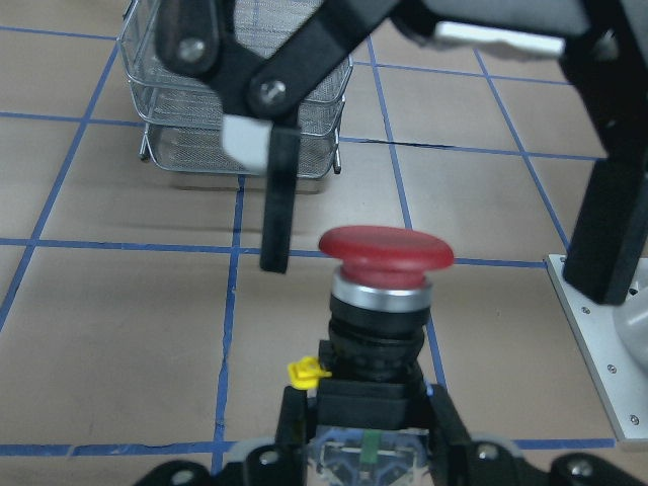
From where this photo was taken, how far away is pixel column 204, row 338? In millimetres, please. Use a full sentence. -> Measured from the camera, pixel column 204, row 338 is 516 mm away.
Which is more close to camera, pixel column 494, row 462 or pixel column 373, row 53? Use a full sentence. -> For pixel column 494, row 462 versus pixel column 373, row 53, closer to the camera is pixel column 494, row 462.
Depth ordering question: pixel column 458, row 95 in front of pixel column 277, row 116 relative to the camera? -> No.
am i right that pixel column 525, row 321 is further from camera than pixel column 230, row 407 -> Yes.
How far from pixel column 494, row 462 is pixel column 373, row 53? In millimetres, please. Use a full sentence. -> From pixel column 373, row 53 to pixel column 494, row 462 it is 953 mm.
